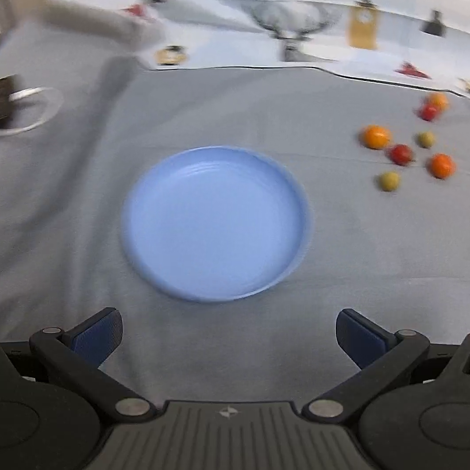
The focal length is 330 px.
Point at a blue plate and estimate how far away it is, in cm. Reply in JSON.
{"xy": [217, 224], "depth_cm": 35.2}
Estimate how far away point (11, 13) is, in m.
0.631
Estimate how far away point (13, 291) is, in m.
0.231
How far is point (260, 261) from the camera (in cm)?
32.9
